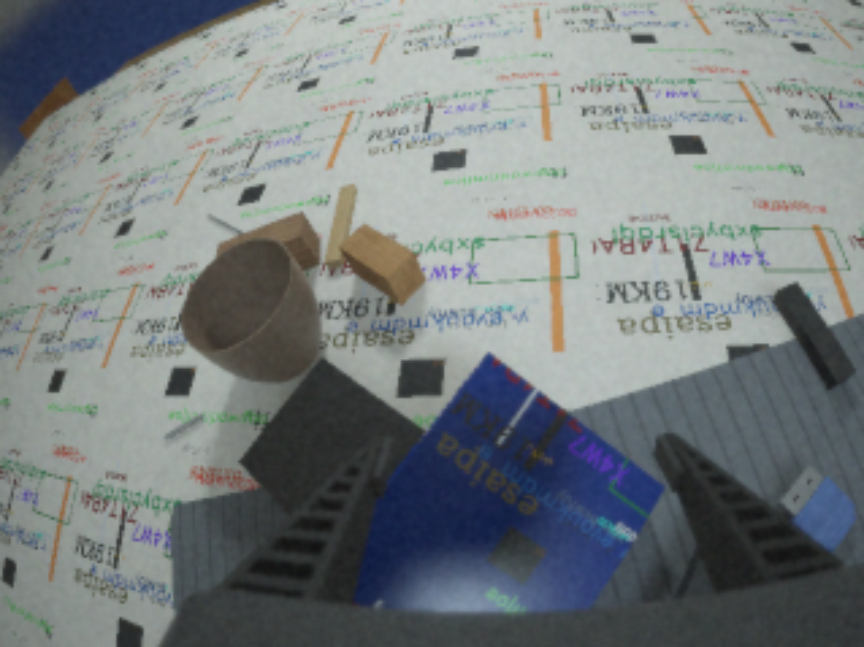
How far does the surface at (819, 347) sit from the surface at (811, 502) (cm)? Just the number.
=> 8.1
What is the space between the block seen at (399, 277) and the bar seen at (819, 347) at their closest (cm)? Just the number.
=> 20.2
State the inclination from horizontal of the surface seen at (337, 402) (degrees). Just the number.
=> 0
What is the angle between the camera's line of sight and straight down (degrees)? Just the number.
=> 36
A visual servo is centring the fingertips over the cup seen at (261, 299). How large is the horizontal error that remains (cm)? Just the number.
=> 18.4
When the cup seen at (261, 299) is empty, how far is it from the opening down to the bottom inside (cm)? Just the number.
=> 5.6
